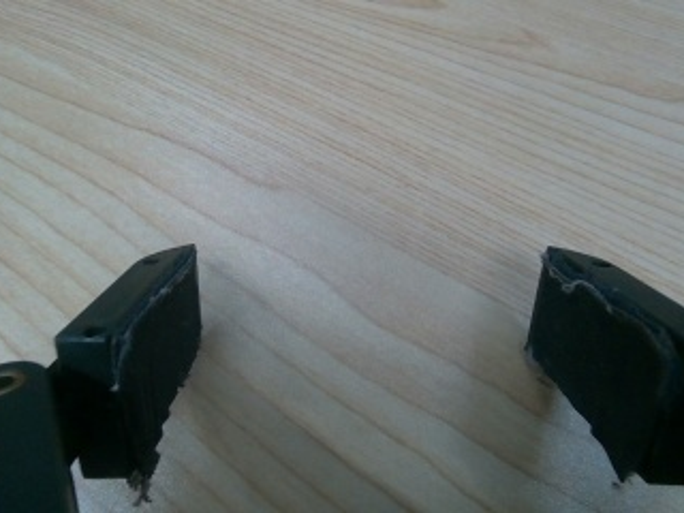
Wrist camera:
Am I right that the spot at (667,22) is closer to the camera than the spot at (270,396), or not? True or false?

false

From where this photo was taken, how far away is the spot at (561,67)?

about 14.9 cm

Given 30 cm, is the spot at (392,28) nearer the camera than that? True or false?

true

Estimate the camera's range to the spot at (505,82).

about 14.6 cm

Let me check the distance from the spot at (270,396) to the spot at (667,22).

about 17.7 cm

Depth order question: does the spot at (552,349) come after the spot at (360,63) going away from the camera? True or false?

false

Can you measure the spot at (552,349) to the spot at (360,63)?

about 10.5 cm

